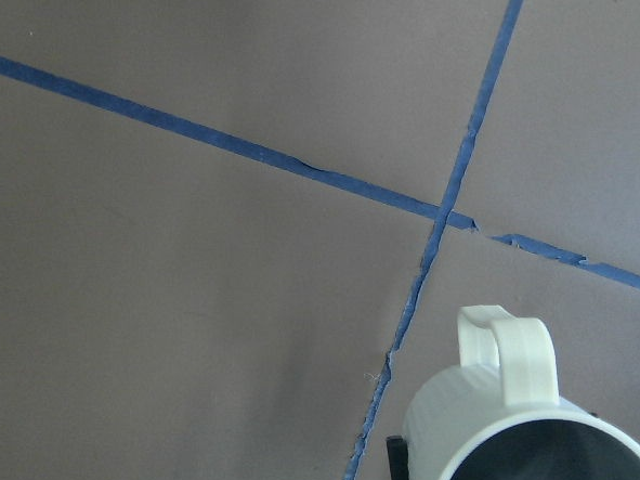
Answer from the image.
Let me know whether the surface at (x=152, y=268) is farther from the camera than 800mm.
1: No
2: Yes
1: No

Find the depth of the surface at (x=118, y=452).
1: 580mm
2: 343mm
2: 343mm

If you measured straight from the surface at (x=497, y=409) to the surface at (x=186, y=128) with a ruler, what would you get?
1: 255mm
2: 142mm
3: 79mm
1: 255mm

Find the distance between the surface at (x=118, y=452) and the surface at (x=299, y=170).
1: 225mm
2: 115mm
1: 225mm

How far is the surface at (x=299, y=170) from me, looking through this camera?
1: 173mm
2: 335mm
2: 335mm

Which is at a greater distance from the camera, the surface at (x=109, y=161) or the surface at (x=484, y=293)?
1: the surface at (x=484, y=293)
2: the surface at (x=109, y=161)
1: the surface at (x=484, y=293)

